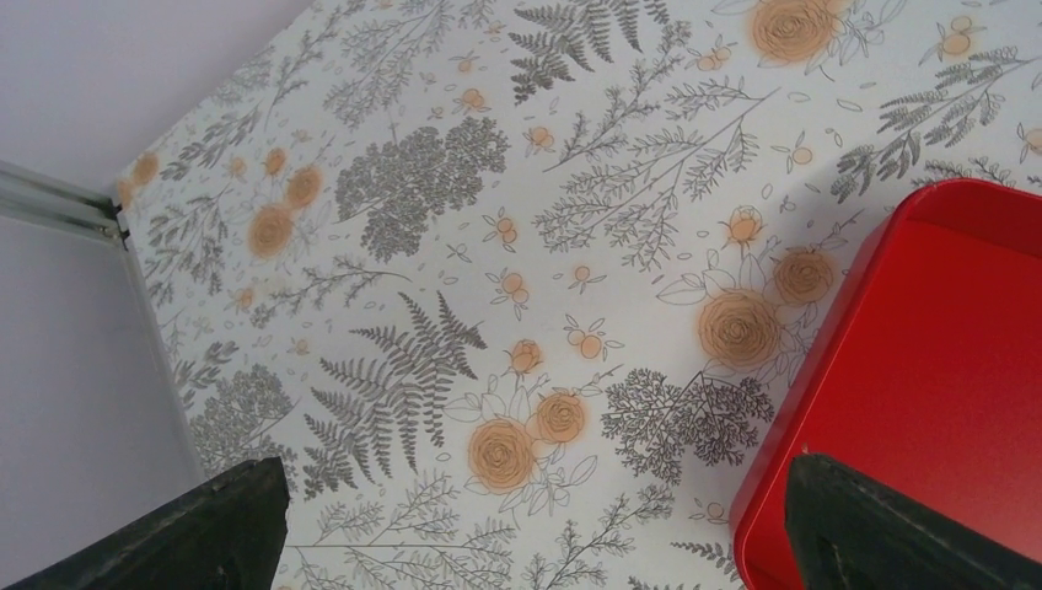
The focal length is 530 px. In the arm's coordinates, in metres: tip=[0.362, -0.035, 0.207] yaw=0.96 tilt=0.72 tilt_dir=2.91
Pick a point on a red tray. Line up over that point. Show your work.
Red tray: at (913, 400)
Spot straight below the gripper: (652, 439)
Error right in the picture: about 0.119 m
Error up in the picture: about 0.017 m
Picture right, in the arm's axes = (cos(yaw), sin(yaw)) = (cos(0.96), sin(0.96)) = (0.574, 0.819)
Picture up, in the arm's axes = (-sin(yaw), cos(yaw)) = (-0.819, 0.574)
Move = error right * picture right + error up * picture up = 0.119 * (0.574, 0.819) + 0.017 * (-0.819, 0.574) = (0.054, 0.107) m
Goal = tip + move = (0.362, -0.035) + (0.054, 0.107) = (0.416, 0.072) m
Distance to move = sqrt(0.054^2 + 0.107^2) = 0.120 m
Lined up before moving (within 0.02 m)? 0.120 >= 0.02, so no
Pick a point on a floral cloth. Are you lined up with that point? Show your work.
Floral cloth: at (504, 215)
Spot straight below the gripper: (652, 439)
Error right in the picture: about -0.081 m
Error up in the picture: about 0.133 m
Picture right, in the arm's axes = (cos(yaw), sin(yaw)) = (cos(0.96), sin(0.96)) = (0.574, 0.819)
Picture up, in the arm's axes = (-sin(yaw), cos(yaw)) = (-0.819, 0.574)
Move = error right * picture right + error up * picture up = -0.081 * (0.574, 0.819) + 0.133 * (-0.819, 0.574) = (-0.155, 0.010) m
Goal = tip + move = (0.362, -0.035) + (-0.155, 0.010) = (0.207, -0.025) m
Distance to move = sqrt((-0.155)^2 + 0.010^2) = 0.155 m
Lined up (within 0.02 m)? 0.155 >= 0.02, so no
